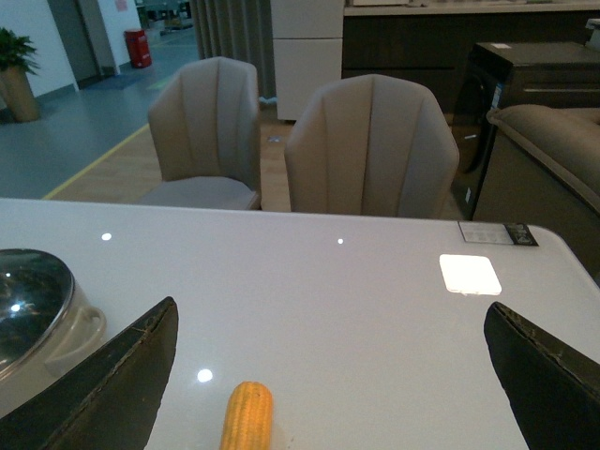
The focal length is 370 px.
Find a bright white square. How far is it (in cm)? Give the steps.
Location: (467, 274)
Edges: (443, 273), (496, 275)
Size in the image = √((496 − 443)² + (275 − 273)²) = 53 px
Real size ≈ 9.3 cm
Distance = focal length × real size ÷ size in the image = 370 × 9.3 ÷ 53 = 64.9 cm
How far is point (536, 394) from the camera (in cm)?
8.1
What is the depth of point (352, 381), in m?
0.47
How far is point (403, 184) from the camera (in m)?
1.03
